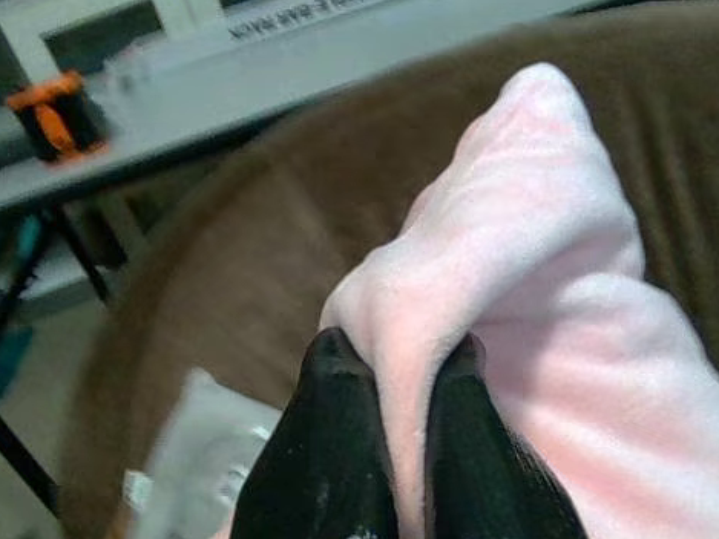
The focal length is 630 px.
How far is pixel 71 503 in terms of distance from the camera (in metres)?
0.446

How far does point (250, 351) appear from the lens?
0.496m

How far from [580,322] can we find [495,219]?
28 mm

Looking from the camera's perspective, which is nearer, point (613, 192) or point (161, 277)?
point (613, 192)

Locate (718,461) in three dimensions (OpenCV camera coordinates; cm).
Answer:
(6.0, 3.2, 10.6)

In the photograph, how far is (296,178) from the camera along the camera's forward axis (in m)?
0.576

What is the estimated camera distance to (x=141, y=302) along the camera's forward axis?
1.712 ft

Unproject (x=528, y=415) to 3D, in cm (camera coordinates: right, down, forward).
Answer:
(2.9, 2.6, 10.9)

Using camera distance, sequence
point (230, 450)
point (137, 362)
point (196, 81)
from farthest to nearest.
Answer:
1. point (196, 81)
2. point (137, 362)
3. point (230, 450)

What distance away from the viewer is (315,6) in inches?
36.83

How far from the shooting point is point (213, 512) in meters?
0.372

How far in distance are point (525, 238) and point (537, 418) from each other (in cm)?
3.3

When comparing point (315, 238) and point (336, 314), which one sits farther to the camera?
point (315, 238)

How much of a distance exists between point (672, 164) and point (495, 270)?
520mm

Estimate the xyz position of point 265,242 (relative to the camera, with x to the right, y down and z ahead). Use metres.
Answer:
(-0.082, -0.023, 0.546)

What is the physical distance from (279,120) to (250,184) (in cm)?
12.3

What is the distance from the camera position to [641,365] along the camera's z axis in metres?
0.114

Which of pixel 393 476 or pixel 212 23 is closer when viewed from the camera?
pixel 393 476

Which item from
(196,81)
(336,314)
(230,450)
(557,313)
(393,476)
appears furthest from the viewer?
(196,81)

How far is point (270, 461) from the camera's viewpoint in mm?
67

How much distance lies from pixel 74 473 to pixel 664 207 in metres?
0.522

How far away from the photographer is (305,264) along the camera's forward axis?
54.7 centimetres

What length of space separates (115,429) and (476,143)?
0.412 meters
